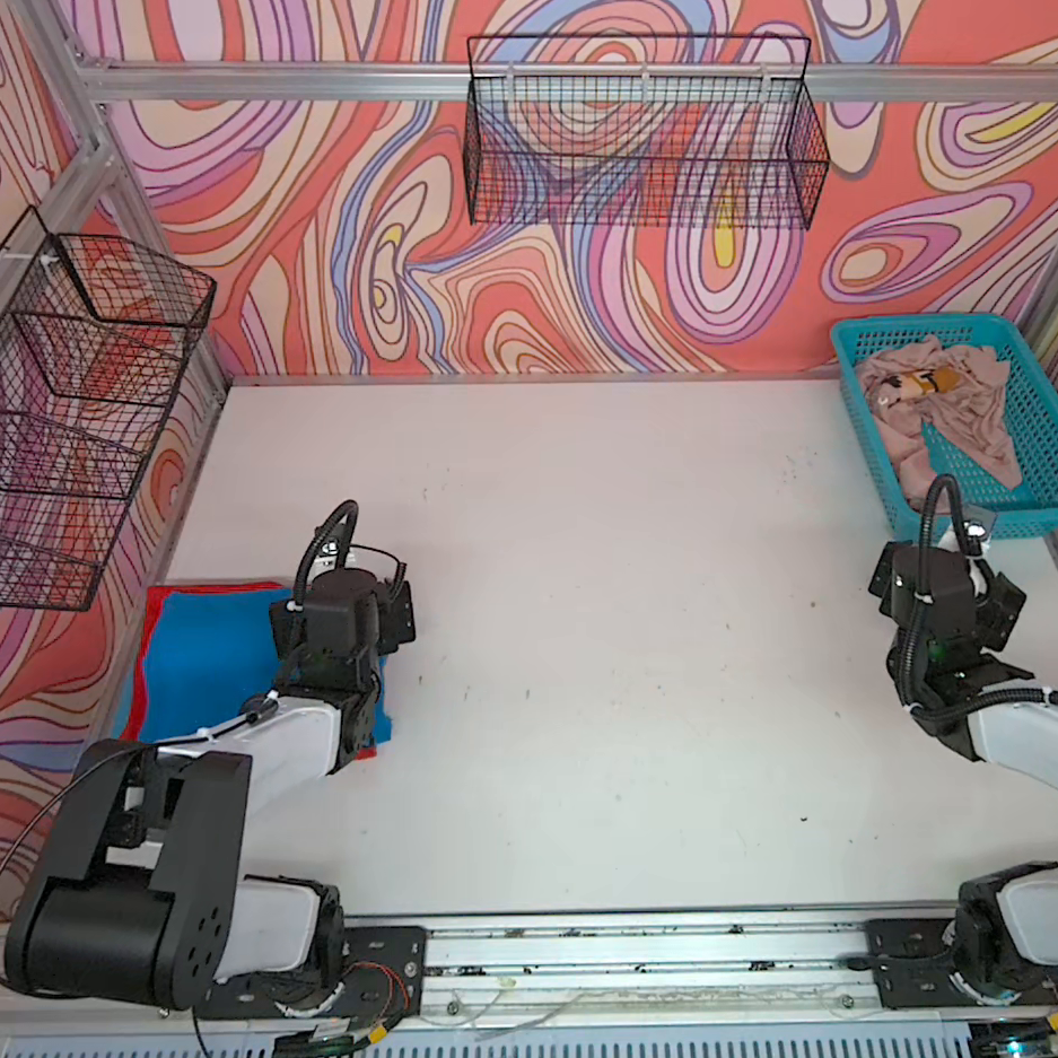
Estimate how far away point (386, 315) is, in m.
1.196
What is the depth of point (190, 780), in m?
0.459
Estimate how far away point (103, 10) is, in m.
0.879
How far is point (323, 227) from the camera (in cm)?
109.3
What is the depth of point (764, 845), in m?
0.821
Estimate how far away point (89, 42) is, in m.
0.900
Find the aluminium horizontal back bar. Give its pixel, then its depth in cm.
(97, 73), 89.5 cm
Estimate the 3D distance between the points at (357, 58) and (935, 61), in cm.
65.4
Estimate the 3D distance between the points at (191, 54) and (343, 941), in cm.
91.7
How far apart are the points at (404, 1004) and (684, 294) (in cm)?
90.2
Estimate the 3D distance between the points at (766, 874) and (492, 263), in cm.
80.6
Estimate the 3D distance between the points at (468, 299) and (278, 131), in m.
0.323
